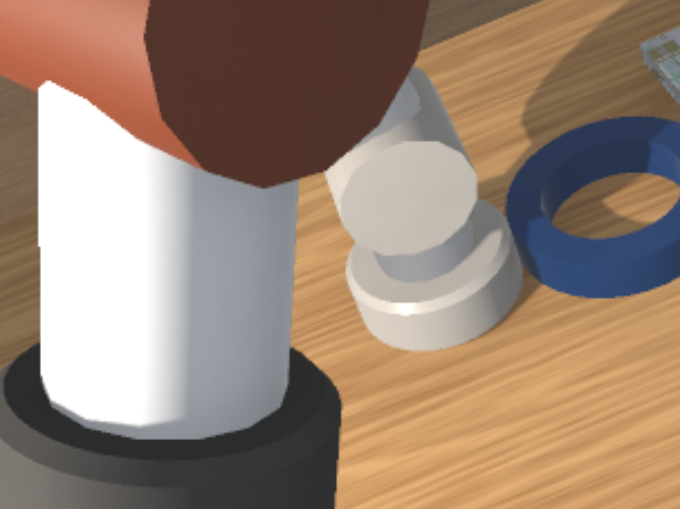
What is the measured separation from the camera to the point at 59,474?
25.7cm

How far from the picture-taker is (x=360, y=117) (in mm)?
250

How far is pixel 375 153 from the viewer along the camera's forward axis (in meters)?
0.773

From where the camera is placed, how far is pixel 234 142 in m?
0.235

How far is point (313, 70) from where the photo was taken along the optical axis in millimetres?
240
